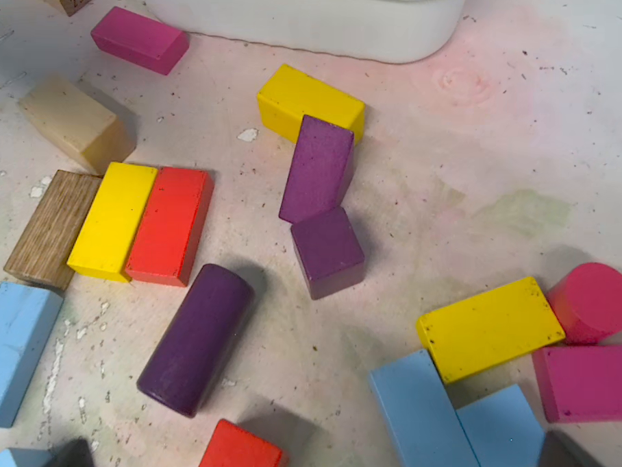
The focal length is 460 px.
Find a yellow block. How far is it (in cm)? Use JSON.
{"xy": [501, 324], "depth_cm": 21.3}
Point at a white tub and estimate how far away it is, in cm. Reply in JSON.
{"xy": [264, 1], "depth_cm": 28.3}
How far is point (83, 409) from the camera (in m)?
0.22
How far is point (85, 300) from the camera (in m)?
0.25
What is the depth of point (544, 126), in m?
0.28
